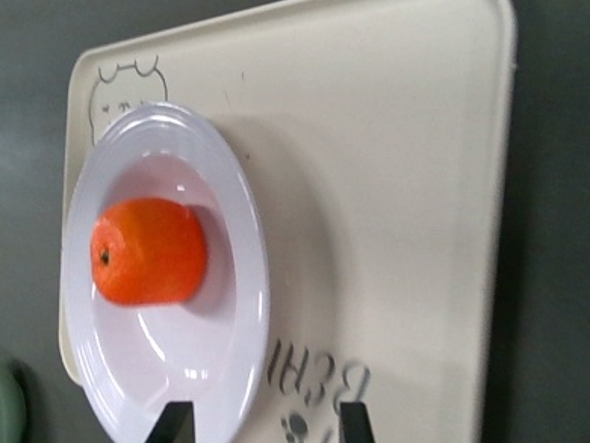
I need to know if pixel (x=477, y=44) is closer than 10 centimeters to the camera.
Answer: No.
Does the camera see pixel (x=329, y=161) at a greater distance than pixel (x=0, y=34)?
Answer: No.
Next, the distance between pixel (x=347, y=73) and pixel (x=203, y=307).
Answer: 16.7 centimeters.
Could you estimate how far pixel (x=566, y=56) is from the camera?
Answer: 22.2 centimeters.
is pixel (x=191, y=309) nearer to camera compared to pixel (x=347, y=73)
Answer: No.
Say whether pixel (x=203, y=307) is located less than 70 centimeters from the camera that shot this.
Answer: Yes.
